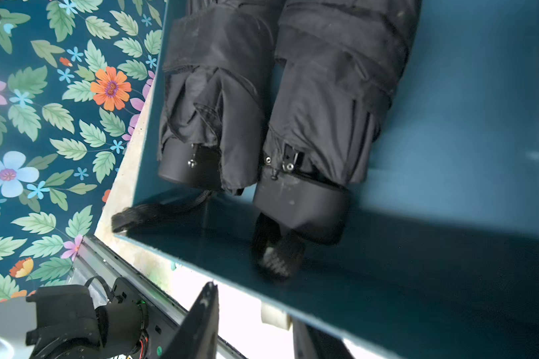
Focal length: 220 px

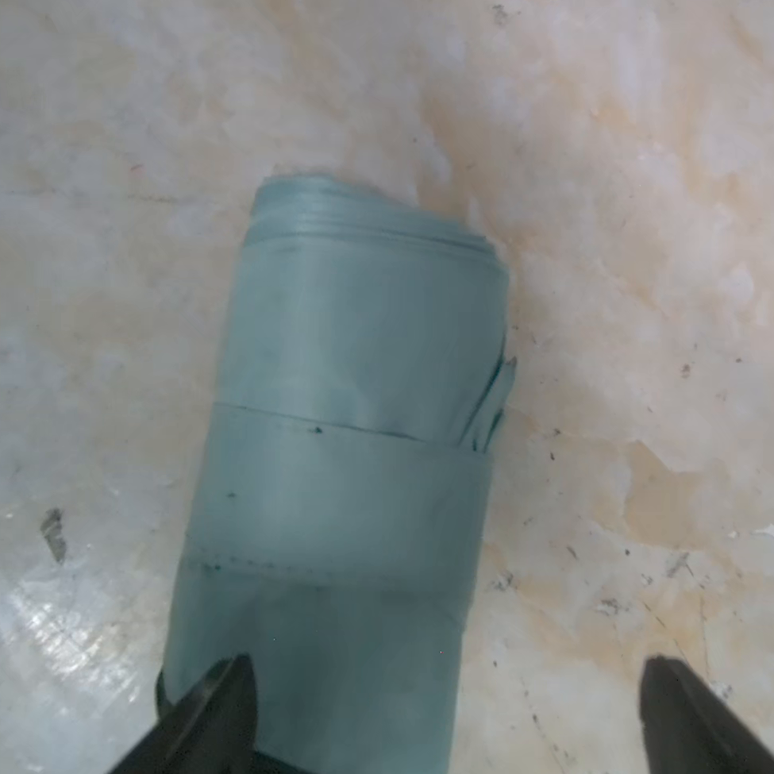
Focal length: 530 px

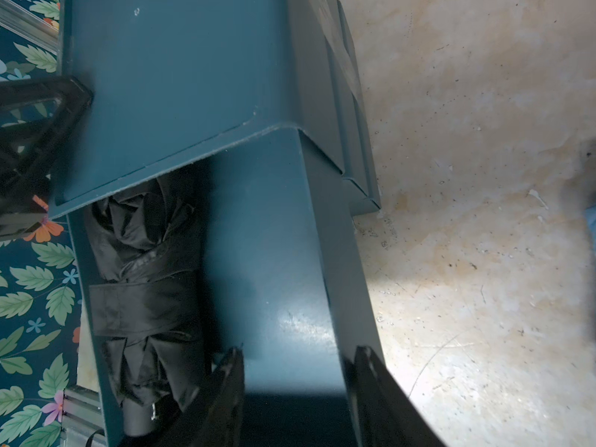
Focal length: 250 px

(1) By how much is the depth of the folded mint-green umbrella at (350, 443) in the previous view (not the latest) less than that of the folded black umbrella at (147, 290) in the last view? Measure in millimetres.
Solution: 34 mm.
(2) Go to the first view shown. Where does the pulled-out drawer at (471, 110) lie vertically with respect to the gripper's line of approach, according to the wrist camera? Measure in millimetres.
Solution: Up by 70 mm.
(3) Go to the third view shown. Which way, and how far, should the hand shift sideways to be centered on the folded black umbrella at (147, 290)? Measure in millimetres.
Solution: Left by 84 mm.
